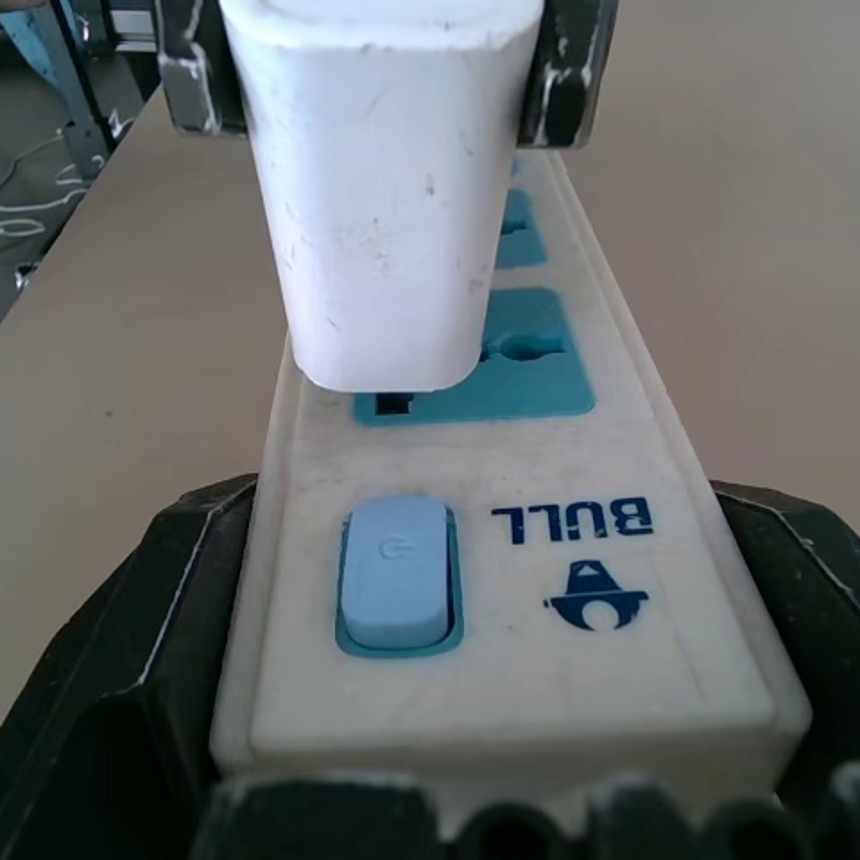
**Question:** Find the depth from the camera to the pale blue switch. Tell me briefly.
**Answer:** 7.5 centimeters from the camera.

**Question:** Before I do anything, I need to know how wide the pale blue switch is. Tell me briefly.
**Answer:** Somewhere near 1.1 centimeters.

